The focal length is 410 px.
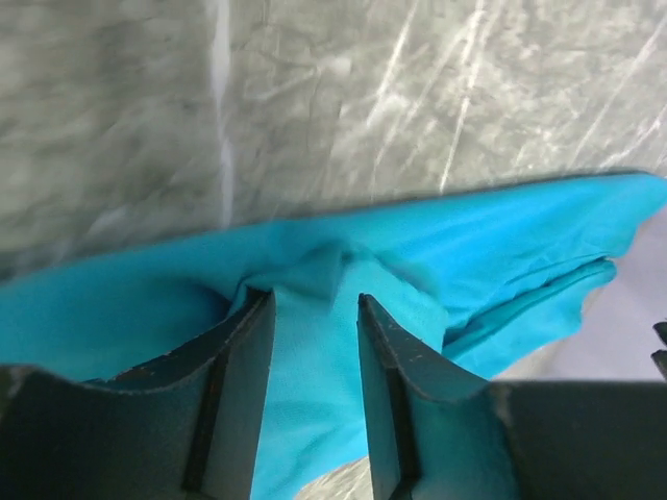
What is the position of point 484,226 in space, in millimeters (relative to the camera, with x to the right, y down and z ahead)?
(85, -15, 229)

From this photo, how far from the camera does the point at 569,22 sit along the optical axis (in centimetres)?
18.4

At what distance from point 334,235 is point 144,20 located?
0.092m

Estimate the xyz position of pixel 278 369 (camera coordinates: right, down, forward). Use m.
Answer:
(-0.022, 0.049, 0.172)

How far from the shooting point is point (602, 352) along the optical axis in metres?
0.654

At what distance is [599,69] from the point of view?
22.6cm

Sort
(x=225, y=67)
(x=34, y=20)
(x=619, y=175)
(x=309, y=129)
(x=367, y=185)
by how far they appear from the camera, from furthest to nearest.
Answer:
(x=619, y=175) > (x=367, y=185) > (x=309, y=129) > (x=225, y=67) > (x=34, y=20)

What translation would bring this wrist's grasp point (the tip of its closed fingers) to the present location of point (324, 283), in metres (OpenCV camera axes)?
(0.003, -0.006, 0.008)

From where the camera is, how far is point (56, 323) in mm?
104

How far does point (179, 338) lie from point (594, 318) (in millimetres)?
707

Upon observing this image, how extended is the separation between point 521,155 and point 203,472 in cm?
22.0

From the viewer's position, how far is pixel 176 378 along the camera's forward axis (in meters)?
0.072

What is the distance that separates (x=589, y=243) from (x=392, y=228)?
300 millimetres

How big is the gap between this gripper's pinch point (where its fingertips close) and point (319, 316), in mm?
19

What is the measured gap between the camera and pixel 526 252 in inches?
11.33

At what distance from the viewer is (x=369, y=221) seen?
0.541ft

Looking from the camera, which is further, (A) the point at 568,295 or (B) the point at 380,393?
(A) the point at 568,295

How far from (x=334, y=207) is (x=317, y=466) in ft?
0.558

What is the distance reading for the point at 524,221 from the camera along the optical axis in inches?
10.22

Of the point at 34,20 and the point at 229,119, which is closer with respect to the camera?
the point at 34,20

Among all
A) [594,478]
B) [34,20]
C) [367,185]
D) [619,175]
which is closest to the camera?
[594,478]

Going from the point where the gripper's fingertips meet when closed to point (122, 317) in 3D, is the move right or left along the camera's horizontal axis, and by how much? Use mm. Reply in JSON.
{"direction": "left", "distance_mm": 54}

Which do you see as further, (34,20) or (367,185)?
(367,185)

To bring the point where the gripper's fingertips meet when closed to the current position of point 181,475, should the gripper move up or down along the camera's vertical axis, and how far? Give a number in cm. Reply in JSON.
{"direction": "down", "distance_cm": 1.9}

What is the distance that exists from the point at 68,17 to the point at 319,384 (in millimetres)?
163

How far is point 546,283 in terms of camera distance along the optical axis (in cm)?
38.1

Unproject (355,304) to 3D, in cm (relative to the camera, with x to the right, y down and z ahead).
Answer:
(1.0, 2.2, 17.5)
